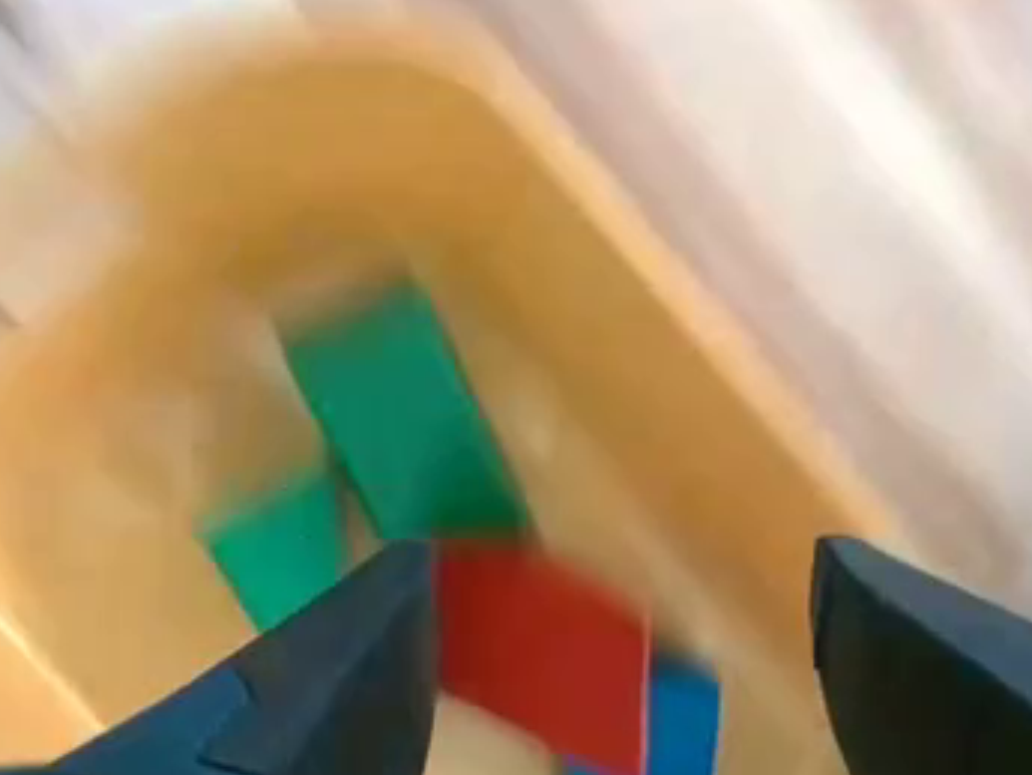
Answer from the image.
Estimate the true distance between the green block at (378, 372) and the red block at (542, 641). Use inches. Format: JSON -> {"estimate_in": 2.4}
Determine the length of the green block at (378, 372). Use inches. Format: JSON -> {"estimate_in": 1.9}
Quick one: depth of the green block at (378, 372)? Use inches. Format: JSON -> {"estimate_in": 7.5}
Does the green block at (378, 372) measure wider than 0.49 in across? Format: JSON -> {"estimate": true}
